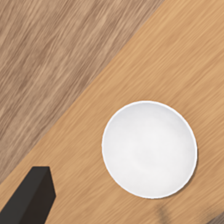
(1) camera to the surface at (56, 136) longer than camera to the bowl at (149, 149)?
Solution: Yes.
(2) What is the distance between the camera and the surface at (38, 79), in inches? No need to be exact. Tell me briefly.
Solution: Close to 21 inches.
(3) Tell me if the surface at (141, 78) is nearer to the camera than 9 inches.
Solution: No.
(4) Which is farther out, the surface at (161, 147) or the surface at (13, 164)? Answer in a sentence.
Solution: The farther one is the surface at (13, 164).
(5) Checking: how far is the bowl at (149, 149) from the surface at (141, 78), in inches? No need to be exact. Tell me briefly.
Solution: Roughly 5 inches.
